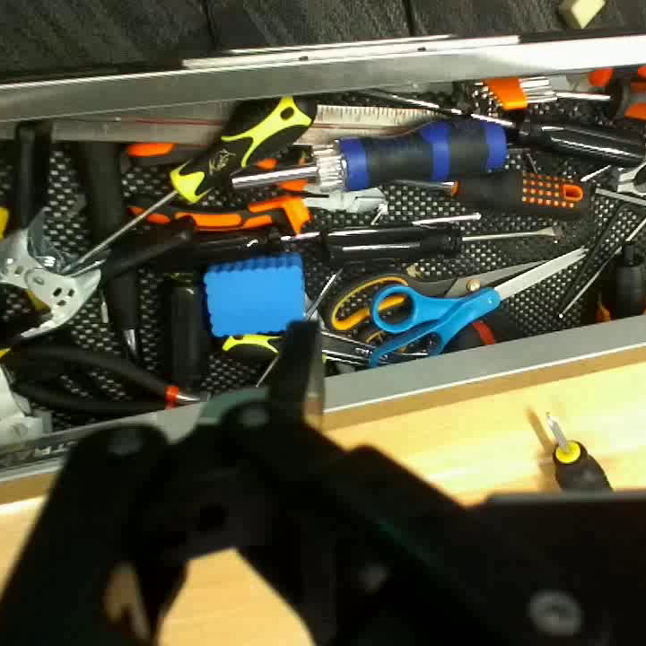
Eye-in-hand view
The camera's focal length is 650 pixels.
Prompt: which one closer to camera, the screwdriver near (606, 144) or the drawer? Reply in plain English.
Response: Looks like the drawer.

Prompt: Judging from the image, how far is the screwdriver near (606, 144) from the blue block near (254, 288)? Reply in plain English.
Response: Straight line: 281 mm.

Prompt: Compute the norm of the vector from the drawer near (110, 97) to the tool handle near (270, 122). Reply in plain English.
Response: About 89 mm.

